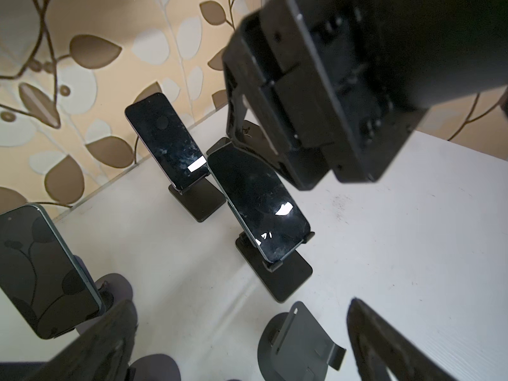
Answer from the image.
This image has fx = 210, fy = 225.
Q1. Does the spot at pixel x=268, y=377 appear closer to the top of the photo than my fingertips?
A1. No.

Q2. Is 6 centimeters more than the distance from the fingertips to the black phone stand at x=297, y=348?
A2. No.

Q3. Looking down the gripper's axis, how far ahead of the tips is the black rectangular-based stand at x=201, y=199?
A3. 30.7 centimeters.

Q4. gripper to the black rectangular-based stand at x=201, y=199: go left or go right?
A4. Left.

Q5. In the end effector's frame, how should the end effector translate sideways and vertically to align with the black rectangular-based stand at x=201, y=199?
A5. 7.6 centimeters left, then 11.6 centimeters down.

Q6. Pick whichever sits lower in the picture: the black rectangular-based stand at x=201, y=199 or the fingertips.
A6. The fingertips.

